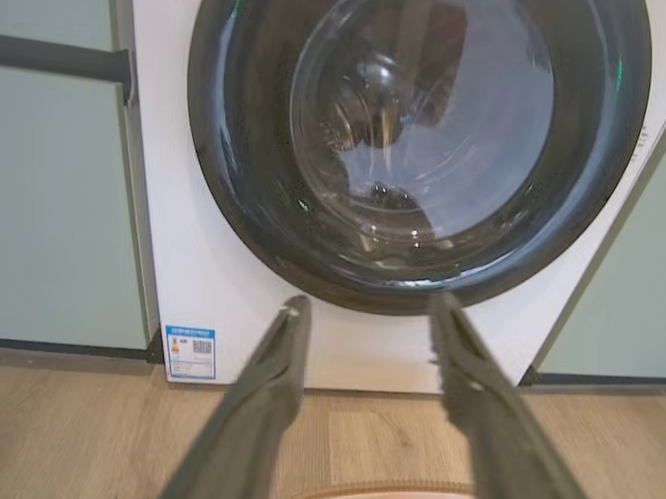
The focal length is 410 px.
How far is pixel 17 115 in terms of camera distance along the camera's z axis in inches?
17.91

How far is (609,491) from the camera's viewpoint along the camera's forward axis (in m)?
0.61

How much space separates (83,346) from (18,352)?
101mm

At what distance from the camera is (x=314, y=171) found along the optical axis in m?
0.49

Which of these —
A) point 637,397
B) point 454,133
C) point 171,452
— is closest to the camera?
point 454,133

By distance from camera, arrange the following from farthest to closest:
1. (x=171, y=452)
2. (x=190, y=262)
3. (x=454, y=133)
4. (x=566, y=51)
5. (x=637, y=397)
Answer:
(x=637, y=397)
(x=171, y=452)
(x=190, y=262)
(x=454, y=133)
(x=566, y=51)

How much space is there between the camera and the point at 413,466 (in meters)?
0.62

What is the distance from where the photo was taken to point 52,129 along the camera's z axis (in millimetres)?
464

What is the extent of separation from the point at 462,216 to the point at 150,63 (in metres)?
0.39

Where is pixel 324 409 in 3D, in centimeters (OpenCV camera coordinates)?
(-1.4, 27.0, 68.7)

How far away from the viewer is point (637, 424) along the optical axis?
74.1cm

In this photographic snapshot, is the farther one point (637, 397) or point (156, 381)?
point (637, 397)

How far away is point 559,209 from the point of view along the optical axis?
1.577ft

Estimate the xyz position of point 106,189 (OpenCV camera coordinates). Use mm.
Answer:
(-260, -70, 503)

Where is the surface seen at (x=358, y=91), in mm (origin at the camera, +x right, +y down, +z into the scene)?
(29, -177, 455)

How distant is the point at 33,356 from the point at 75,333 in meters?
0.15

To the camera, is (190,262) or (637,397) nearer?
(190,262)

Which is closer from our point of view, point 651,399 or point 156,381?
point 156,381

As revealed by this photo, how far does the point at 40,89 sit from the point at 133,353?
15.27 inches

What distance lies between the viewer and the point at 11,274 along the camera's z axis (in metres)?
0.57

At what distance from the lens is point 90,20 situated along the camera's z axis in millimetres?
407

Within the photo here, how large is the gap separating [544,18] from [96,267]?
0.61 metres

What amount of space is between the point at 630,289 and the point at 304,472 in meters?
0.59
